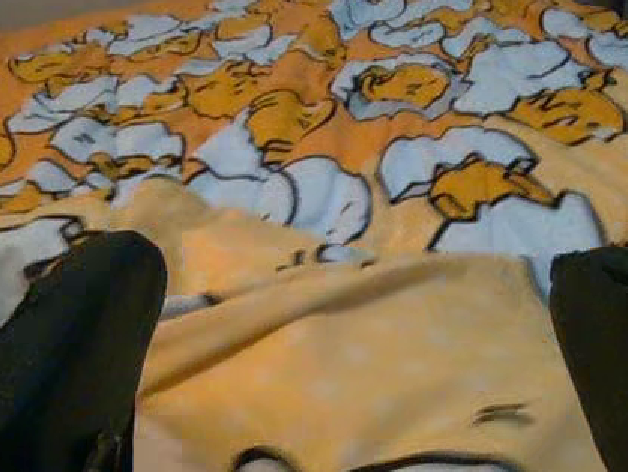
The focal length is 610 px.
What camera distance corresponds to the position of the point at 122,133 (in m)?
0.708

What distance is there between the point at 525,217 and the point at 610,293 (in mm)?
401

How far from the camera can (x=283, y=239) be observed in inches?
15.93

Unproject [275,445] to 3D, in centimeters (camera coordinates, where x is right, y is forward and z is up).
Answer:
(-1.7, 27.6, -9.4)

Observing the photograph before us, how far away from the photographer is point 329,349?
11.83 inches

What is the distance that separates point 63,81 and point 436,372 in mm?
793

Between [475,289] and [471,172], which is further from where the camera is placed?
[471,172]

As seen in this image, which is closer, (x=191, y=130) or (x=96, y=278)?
(x=96, y=278)

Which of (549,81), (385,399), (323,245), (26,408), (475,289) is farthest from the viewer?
(549,81)

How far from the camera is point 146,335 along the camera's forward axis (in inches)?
3.76

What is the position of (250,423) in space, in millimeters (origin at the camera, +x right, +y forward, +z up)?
(-29, 284, -86)

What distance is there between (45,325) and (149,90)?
2.614 feet

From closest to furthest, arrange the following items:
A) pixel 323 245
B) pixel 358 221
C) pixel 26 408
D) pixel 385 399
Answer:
pixel 26 408
pixel 385 399
pixel 323 245
pixel 358 221

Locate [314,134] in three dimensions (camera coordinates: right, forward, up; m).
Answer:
(0.000, 0.634, 0.104)

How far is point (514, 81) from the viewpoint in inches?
26.46

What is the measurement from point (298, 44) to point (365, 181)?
36.0 centimetres

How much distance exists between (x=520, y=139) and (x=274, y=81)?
1.009ft

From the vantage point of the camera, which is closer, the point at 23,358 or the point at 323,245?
the point at 23,358

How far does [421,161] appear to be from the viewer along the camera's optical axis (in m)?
0.553

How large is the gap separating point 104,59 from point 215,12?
24.2 centimetres

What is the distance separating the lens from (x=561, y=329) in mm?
101

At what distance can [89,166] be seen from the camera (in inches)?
25.41

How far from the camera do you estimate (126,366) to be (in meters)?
0.085
